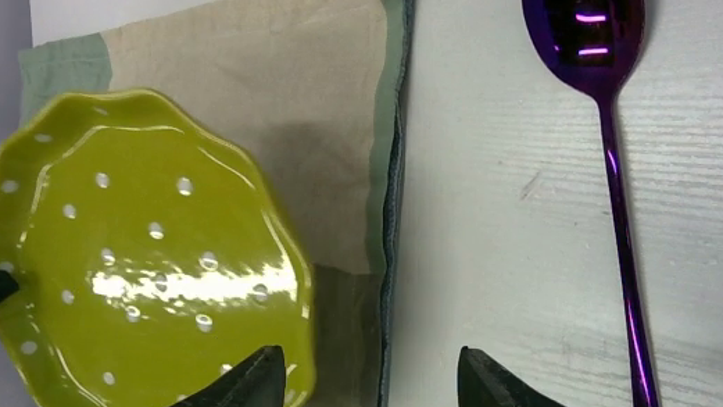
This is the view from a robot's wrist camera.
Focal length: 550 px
[request] To spot the plate @ x=140, y=234 near the end of an edge-to-edge sweep of the photo, should the sweep begin at the left or right edge?
[reply] right
[request] To tow the plate @ x=140, y=234 closer to the centre of the photo, which side of it should the rope be tied to, left or right?
[reply] right
